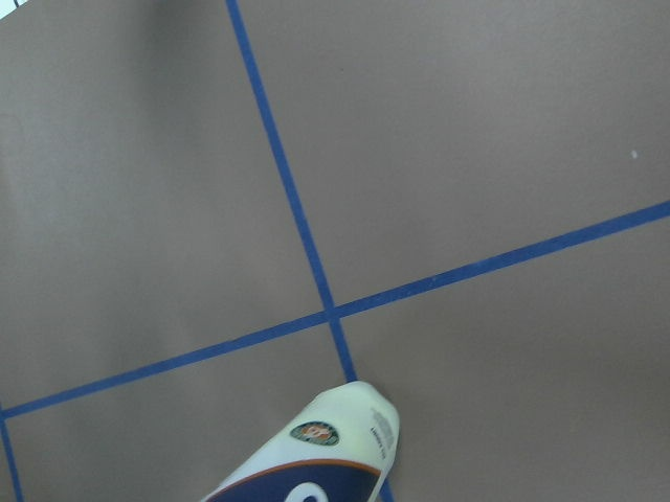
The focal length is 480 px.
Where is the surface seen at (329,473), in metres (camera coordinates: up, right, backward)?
(-0.117, -0.003, -0.253)

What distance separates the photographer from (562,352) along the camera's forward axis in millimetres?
343

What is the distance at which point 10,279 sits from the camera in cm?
49.9

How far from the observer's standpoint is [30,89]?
1.609 ft

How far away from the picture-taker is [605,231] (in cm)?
33.5

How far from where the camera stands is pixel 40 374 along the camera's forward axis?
48.8 cm

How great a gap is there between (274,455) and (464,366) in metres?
0.168

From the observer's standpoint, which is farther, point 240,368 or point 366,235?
point 240,368

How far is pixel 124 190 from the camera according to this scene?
0.456 meters

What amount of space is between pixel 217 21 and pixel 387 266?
0.864ft

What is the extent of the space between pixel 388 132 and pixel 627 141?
0.549 ft

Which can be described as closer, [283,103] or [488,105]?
[488,105]

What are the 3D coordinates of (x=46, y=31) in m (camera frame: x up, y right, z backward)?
(0.219, -0.291, -0.484)

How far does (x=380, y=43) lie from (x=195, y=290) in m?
0.262

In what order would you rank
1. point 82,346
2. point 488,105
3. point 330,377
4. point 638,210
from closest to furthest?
point 638,210 < point 488,105 < point 330,377 < point 82,346

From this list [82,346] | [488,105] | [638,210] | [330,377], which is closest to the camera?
[638,210]

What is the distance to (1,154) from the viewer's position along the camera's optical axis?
1.649ft

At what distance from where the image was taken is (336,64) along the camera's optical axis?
0.393m

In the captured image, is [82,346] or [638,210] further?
[82,346]

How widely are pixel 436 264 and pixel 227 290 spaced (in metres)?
0.181

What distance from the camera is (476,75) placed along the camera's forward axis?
1.183 feet

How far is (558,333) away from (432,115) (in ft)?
0.606

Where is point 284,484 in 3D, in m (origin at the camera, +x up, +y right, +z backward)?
(-0.117, -0.025, -0.238)
